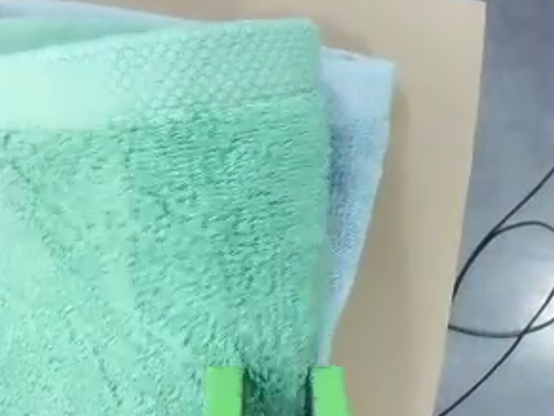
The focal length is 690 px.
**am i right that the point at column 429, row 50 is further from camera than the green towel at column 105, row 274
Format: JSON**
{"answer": true}

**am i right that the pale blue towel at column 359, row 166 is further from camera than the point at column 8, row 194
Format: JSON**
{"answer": true}

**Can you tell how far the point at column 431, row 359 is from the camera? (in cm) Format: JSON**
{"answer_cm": 24.2}

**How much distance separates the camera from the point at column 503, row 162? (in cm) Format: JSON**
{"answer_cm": 108.7}

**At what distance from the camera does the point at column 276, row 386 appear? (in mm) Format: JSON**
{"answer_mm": 154}

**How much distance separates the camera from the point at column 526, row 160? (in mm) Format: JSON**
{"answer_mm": 1081}

